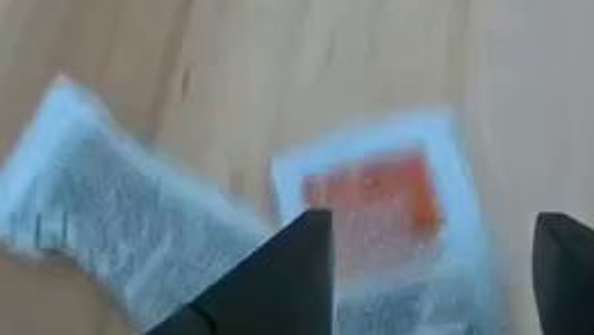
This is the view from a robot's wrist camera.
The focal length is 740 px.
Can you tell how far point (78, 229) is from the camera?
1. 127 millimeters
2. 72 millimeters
1. 127 millimeters

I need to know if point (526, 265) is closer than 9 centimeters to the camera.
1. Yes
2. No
2. No

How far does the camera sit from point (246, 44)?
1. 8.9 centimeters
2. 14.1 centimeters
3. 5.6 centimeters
2. 14.1 centimeters

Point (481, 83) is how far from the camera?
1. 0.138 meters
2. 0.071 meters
1. 0.138 meters

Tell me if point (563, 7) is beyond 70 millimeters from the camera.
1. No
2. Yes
2. Yes

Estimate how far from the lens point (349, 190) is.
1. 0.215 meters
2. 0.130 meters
2. 0.130 meters

